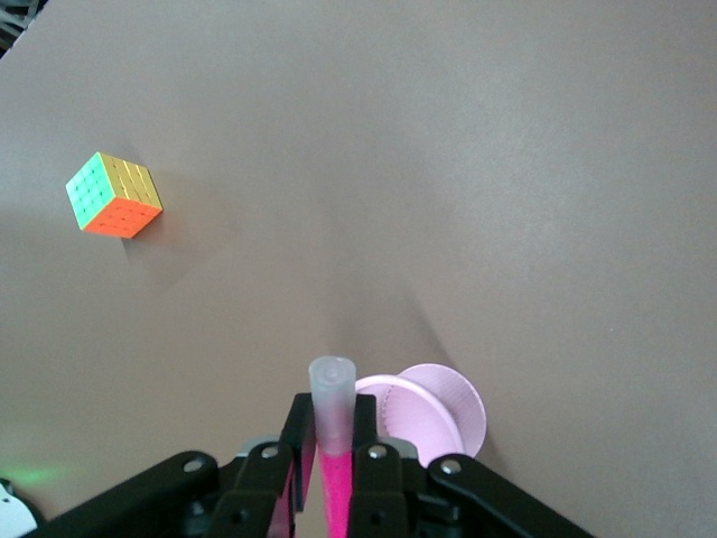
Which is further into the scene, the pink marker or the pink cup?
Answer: The pink cup
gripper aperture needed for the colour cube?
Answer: 9.5 cm
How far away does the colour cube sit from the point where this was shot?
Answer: 42.3 cm
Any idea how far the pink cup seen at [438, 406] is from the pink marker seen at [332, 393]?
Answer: 11.3 cm
